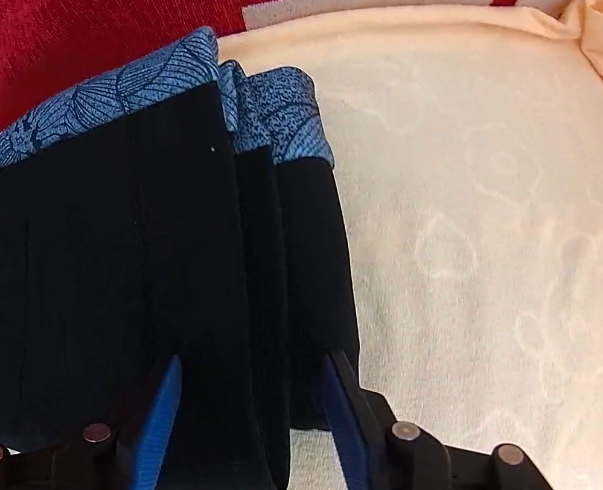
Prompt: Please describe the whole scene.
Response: A piece of dark fabric with a blue patterned edge is folded on the left, on top of a cream cloth with faint outlined shapes. Red material with a whitish patch shows along the top. The dark jaws of a gripper, with blue inner pads, come in from the bottom edge.

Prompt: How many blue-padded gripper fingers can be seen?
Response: There are two.

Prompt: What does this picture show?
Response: A folded black garment with a blue patterned band lies on a pale cream cloth, with a gripper's two fingers reaching in from the bottom.

Prompt: I want the one farther from the camera, the surface at x=479, y=157 or the surface at x=160, y=305.
Response: surface at x=479, y=157

